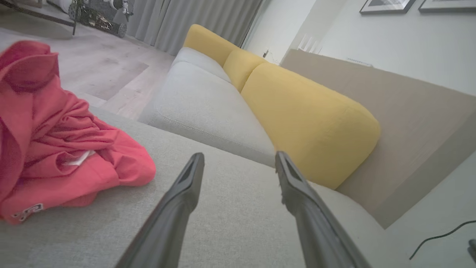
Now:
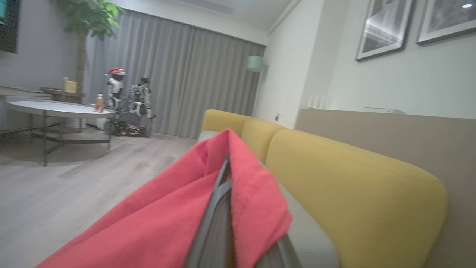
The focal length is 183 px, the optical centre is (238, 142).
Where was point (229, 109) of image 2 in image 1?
[218, 31]
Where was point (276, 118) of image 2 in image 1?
[264, 54]
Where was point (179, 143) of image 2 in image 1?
[155, 55]
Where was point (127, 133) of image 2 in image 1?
[96, 25]
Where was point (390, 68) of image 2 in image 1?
[385, 28]
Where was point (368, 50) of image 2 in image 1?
[374, 4]
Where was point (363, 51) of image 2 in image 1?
[369, 4]
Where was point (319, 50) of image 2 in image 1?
out of view
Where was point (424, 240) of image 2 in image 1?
[347, 166]
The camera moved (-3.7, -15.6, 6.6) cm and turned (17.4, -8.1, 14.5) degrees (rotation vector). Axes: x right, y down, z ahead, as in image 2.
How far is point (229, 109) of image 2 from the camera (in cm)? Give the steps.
Match in image 1: (218, 31)
Lens distortion: small
Without the rotation = (218, 31) rotated by (-17.4, 8.1, -14.5) degrees = (227, 101)
Parallax in y = 101 - 109 = -8 px, too small to triangulate
Estimated depth ~ 364.4 cm
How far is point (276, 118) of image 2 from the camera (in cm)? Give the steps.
Match in image 1: (264, 54)
Lens distortion: small
Without the rotation = (264, 54) rotated by (-17.4, 8.1, -14.5) degrees = (272, 107)
Parallax in y = 107 - 118 = -11 px
Pixels from centre = 107 - 142 = -35 px
Depth = (focal length * move down - pixels from centre * move ahead) / parallax = (183 * (-15.6) - (-35) * 6.6) / (-11) = (-2854.8 - (-231)) / (-11) = -2623.8 / (-11) = 238.5 cm
